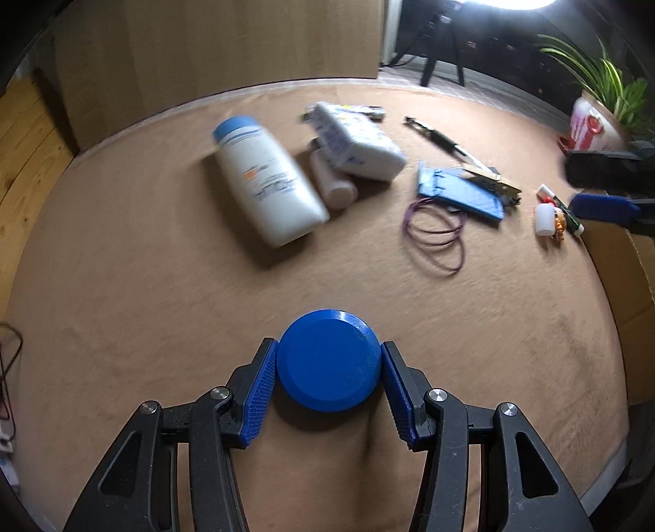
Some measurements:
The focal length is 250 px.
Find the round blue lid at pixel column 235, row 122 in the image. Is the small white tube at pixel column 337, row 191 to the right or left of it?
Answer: Right.
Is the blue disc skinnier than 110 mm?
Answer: Yep.
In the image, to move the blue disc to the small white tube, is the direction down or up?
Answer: Up.
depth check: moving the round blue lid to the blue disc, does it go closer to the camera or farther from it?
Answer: Closer.
